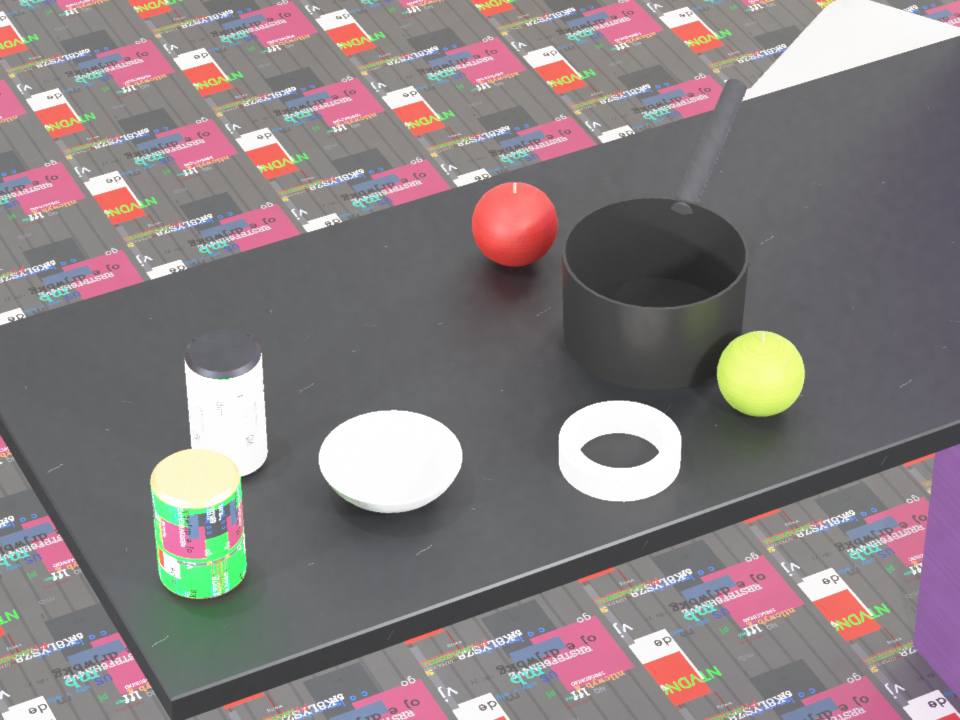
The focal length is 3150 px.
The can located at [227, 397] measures 0.06 metres across.
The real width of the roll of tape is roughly 0.11 metres.
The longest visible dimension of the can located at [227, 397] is 0.11 metres.
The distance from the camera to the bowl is 2.77 metres.
